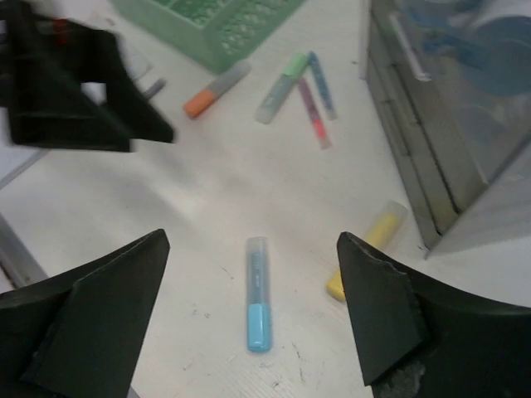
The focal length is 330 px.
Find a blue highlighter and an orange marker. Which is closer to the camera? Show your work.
Blue highlighter: pixel (258, 294), depth ≈ 33.6 cm
Orange marker: pixel (216, 89), depth ≈ 46.9 cm
Depths: 33.6 < 46.9
Answer: blue highlighter
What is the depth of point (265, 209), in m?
0.388
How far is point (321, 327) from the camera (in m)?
0.322
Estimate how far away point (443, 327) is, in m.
0.063
